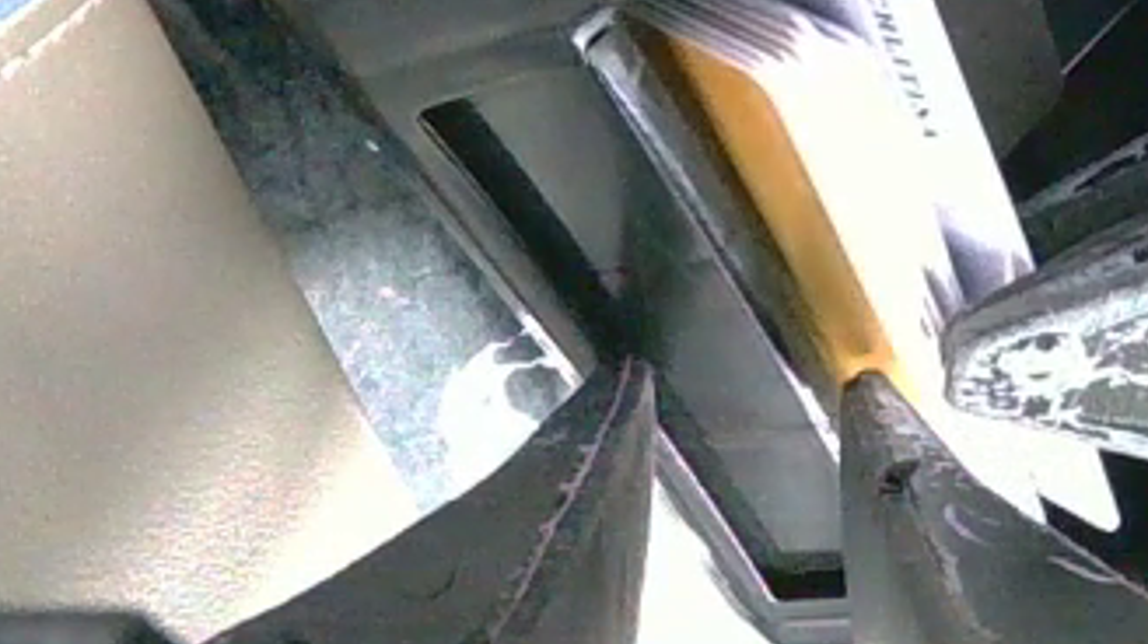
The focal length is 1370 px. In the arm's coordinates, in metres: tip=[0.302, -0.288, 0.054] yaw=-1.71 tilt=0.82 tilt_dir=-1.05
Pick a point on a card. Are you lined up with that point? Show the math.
Card: pixel (876, 120)
Spot straight below the gripper: (740, 396)
Error right in the image ≈ -0.001 m
Error up in the image ≈ 0.037 m
Image right, in the arm's axes = (cos(yaw), sin(yaw)) = (cos(-1.71), sin(-1.71)) = (-0.139, -0.990)
Image up, in the arm's axes = (-sin(yaw), cos(yaw)) = (0.990, -0.139)
Move = error right · image right + error up · image up = -0.001 · (-0.139, -0.990) + 0.037 · (0.990, -0.139) = (0.037, -0.004) m
Goal = tip + move = (0.302, -0.288) + (0.037, -0.004) = (0.339, -0.292) m
Distance to move = √(0.037² + (-0.004)²) = 0.037 m
Lined up (within 0.02 m)? 0.037 ≥ 0.02, so no
